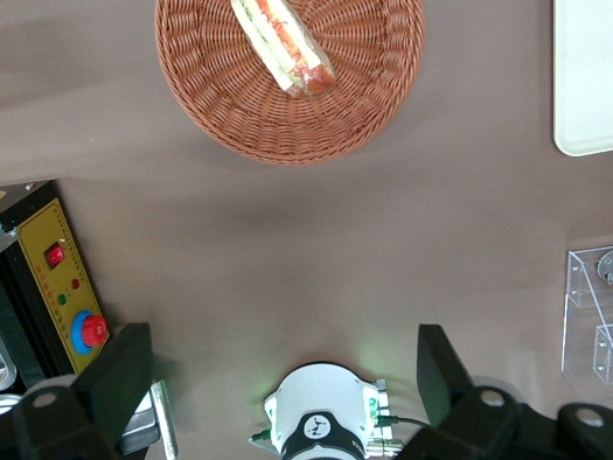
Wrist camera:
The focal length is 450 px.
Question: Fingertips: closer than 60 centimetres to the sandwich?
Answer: Yes

